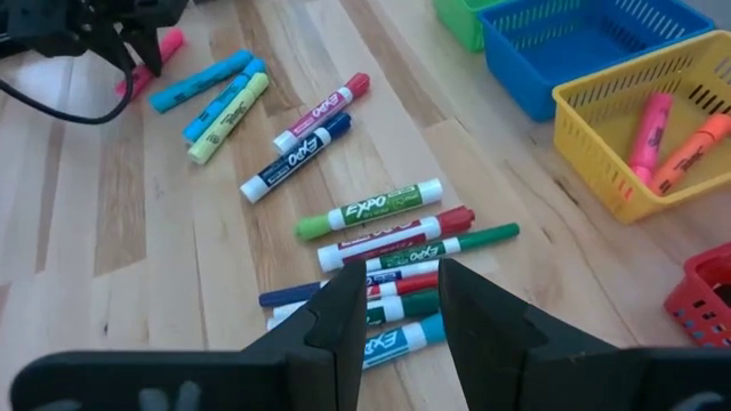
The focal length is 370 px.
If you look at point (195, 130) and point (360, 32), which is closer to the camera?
point (195, 130)

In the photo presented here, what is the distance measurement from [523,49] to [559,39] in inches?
1.61

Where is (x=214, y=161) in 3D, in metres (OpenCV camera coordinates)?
(-0.149, -0.044, 0.360)

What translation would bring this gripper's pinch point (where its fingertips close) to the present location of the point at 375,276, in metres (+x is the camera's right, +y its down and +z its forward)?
(-0.005, 0.032, 0.160)

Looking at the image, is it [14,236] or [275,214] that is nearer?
[275,214]

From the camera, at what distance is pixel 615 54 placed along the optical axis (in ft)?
1.193

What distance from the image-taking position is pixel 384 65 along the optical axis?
40.2 cm

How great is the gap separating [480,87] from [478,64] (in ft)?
0.111

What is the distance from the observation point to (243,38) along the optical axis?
1.514 ft

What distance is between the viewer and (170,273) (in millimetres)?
302

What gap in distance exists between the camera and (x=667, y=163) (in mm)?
279

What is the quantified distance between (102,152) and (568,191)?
1.481 ft

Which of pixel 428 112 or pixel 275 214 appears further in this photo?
pixel 428 112

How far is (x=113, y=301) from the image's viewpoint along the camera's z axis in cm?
29.5

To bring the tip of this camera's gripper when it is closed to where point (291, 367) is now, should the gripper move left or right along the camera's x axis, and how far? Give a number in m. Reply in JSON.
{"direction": "left", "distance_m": 0.018}

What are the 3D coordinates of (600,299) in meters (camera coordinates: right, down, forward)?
(0.159, 0.063, 0.252)

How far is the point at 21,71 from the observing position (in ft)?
1.590

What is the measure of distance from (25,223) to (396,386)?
0.374 meters

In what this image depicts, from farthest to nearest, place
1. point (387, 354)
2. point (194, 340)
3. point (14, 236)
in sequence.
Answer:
point (14, 236), point (194, 340), point (387, 354)

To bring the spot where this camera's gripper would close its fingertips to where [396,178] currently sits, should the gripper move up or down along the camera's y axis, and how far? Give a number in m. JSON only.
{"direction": "up", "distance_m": 0.043}

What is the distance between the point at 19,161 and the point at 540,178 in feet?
1.720

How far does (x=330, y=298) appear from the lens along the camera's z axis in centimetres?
7.8

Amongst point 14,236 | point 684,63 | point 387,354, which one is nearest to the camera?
point 387,354

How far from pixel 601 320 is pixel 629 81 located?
19.1cm

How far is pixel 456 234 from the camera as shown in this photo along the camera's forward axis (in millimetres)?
288

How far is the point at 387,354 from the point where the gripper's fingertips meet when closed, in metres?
0.148

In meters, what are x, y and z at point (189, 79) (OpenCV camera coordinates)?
(-0.197, -0.141, 0.407)
